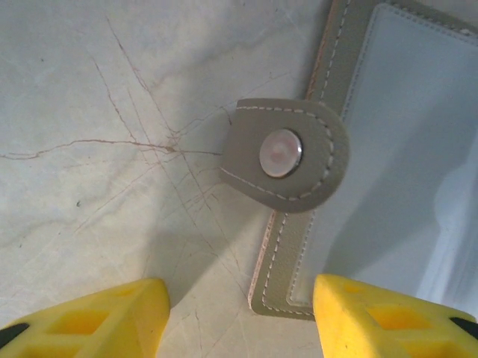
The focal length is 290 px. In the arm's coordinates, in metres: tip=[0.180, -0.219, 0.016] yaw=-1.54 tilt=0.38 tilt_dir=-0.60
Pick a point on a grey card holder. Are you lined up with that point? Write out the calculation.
Grey card holder: pixel (396, 71)
Spot straight below the gripper: (235, 287)
Offset right in the picture ≈ 0.049 m
Offset up in the picture ≈ 0.068 m
Picture right, in the arm's axes = (cos(yaw), sin(yaw)) = (cos(-1.54), sin(-1.54)) = (0.031, -1.000)
Picture up, in the arm's axes = (-sin(yaw), cos(yaw)) = (1.000, 0.031)
Move = offset right · picture right + offset up · picture up = 0.049 · (0.031, -1.000) + 0.068 · (1.000, 0.031) = (0.070, -0.047) m
New position = tip + move = (0.180, -0.219) + (0.070, -0.047) = (0.250, -0.266) m
Length of the move = √(0.070² + (-0.047)²) = 0.084 m
Lined up (within 0.02 m)? 0.084 ≥ 0.02, so no
